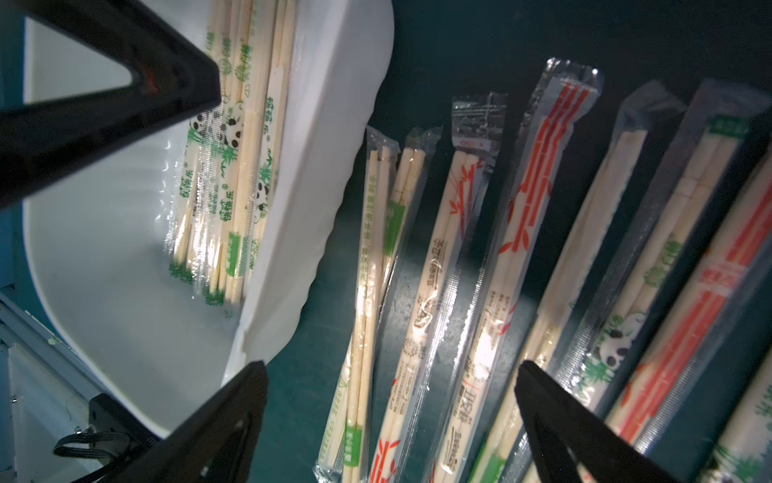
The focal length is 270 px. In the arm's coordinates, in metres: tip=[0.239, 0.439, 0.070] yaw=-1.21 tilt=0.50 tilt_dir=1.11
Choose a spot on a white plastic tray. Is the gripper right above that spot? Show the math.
White plastic tray: pixel (148, 337)
Spot straight below the gripper: (421, 321)
Gap right in the picture ≈ -0.162 m
Gap up in the picture ≈ -0.020 m
Picture right, in the arm's axes = (cos(yaw), sin(yaw)) = (cos(-1.21), sin(-1.21)) = (0.353, -0.936)
Picture up, in the arm's axes = (-sin(yaw), cos(yaw)) = (0.936, 0.353)
Move = gap right * picture right + gap up * picture up = -0.162 * (0.353, -0.936) + (-0.020) * (0.936, 0.353) = (-0.076, 0.145) m
New position = tip + move = (0.239, 0.439) + (-0.076, 0.145) = (0.163, 0.584) m
Distance to move = sqrt((-0.076)^2 + 0.145^2) = 0.164 m
Lined up (within 0.02 m)? 0.164 >= 0.02, so no
